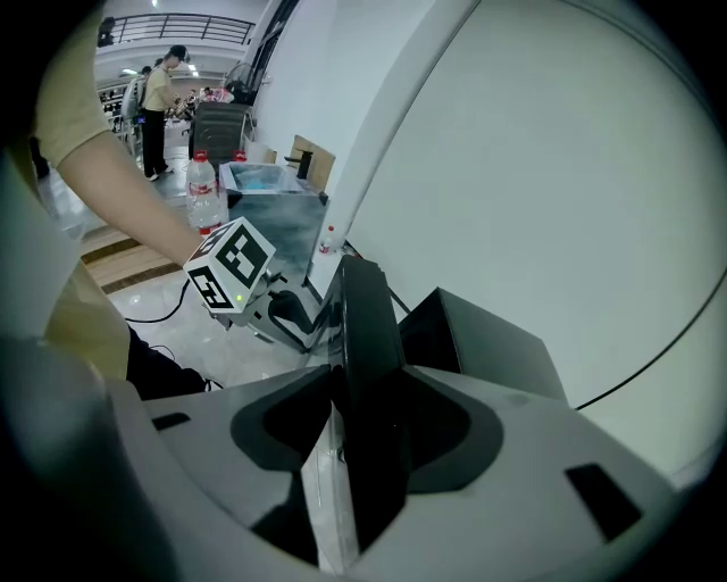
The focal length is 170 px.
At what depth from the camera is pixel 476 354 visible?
0.451ft

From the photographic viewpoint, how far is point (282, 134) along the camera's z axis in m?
1.134

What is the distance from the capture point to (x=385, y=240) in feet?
3.290

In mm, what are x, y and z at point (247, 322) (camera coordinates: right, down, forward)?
(-148, 48, 185)

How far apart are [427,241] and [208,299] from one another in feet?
2.837

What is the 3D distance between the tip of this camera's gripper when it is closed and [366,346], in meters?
0.014

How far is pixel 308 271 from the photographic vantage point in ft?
4.417

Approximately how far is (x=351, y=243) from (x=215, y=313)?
43.06 inches

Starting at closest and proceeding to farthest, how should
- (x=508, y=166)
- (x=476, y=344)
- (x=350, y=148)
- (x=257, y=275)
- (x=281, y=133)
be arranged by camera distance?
(x=476, y=344) → (x=257, y=275) → (x=508, y=166) → (x=350, y=148) → (x=281, y=133)

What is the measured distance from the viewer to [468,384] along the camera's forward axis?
2.84 inches

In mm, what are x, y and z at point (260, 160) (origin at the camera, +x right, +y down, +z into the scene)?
(-1081, -1253, 1366)

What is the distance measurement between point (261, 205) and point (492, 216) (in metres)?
1.001

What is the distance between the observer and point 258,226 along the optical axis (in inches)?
28.95

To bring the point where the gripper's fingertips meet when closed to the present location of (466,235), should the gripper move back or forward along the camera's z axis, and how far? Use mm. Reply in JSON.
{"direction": "forward", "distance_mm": 586}

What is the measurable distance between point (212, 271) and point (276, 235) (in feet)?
2.768

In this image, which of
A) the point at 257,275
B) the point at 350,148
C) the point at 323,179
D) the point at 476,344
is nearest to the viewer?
the point at 476,344

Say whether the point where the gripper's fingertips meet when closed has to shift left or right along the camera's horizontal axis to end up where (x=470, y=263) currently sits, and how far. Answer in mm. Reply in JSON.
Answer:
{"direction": "right", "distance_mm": 482}

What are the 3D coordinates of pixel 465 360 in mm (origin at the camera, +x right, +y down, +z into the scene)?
(83, 65, 126)

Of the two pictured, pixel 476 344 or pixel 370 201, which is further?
pixel 370 201

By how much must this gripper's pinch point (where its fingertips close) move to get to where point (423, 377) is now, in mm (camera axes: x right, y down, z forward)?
(39, 1, -18)

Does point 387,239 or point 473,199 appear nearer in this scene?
point 473,199

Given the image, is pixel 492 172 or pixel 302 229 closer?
pixel 492 172

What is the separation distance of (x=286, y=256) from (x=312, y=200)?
395 mm

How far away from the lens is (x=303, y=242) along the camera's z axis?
1.037 metres

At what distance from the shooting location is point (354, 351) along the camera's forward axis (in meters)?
0.105

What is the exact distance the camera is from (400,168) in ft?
2.631

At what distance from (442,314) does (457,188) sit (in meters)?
0.743
